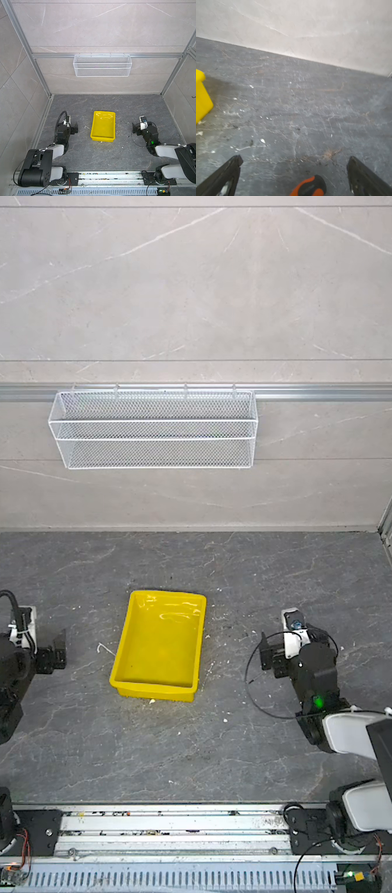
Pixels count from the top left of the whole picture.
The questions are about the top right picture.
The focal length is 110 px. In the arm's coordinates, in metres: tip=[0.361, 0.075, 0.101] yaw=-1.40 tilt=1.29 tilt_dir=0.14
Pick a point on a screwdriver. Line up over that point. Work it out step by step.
Screwdriver: pixel (308, 186)
Spot straight below the gripper: (285, 185)
Offset right in the image ~ 0.026 m
Offset up in the image ~ -0.006 m
Image right, in the arm's axes = (cos(yaw), sin(yaw)) = (cos(-1.40), sin(-1.40)) = (0.170, -0.985)
Image up, in the arm's axes = (-sin(yaw), cos(yaw)) = (0.985, 0.170)
Move = offset right * image right + offset up * image up = 0.026 * (0.170, -0.985) + (-0.006) * (0.985, 0.170) = (-0.001, -0.027) m
New position = tip + move = (0.361, 0.075) + (-0.001, -0.027) = (0.360, 0.048) m
Length of the move = sqrt((-0.001)**2 + (-0.027)**2) = 0.027 m
Lined up before moving (within 0.02 m)? 0.027 >= 0.02, so no
